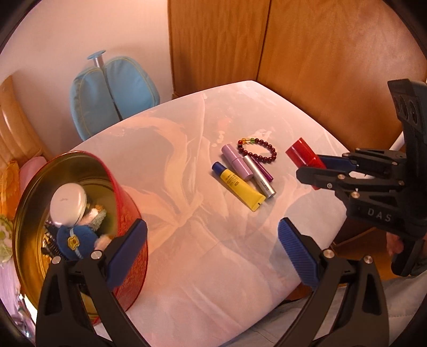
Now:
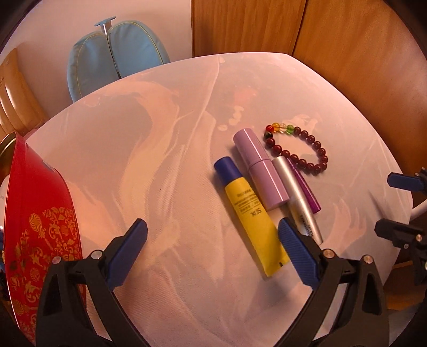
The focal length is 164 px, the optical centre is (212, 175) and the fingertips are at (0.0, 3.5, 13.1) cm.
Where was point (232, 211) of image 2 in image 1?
[226, 185]
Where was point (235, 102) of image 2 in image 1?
[219, 128]
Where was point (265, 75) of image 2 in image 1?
[236, 104]
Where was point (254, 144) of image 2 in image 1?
[232, 151]
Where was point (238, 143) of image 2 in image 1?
[224, 152]
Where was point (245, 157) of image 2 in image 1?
[228, 158]
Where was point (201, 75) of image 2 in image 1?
[193, 111]
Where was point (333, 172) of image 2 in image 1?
[282, 159]
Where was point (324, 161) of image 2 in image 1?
[274, 155]
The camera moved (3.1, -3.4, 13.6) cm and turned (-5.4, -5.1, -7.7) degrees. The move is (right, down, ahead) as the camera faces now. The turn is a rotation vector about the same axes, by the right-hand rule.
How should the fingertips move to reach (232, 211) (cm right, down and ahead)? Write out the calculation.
Same point in image 1: (226, 185)
Lens distortion: small
With the camera's turn undone = (226, 185) rotated by (5.4, 5.1, 7.7) degrees = (240, 172)
Shift in y = 172 - 211 = -39 px
Pixels from centre = 172 - 175 = -3 px
Depth = (focal length * move down - pixels from centre * move ahead) / shift = (164 * (-3.4) - (-3) * 13.6) / (-39) = (-557.6 - (-40.8)) / (-39) = -516.8 / (-39) = 13.3 cm
Right of the camera = (x - centre x) * depth / focal length = (232 - 212) * 13.3 / 164 = 1.6 cm
Down from the camera = (y - centre y) * depth / focal length = (211 - 175) * 13.3 / 164 = 2.9 cm
Offset = (right, down, depth) - fingertips = (1.6, 2.9, 13.3) - (0.0, 3.5, 13.1) = (1.6, -0.6, 0.2) cm
Between the fingers? yes
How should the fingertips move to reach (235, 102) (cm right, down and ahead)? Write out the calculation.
Same point in image 1: (219, 128)
Lens distortion: too large to triangulate
Estimated depth: about 19.6 cm
Right of the camera: about 3.0 cm
Down from the camera: about -9.4 cm
Offset = (right, down, depth) - fingertips = (3.0, -9.4, 19.6) - (0.0, 3.5, 13.1) = (3.0, -12.9, 6.5) cm
Between the fingers? no
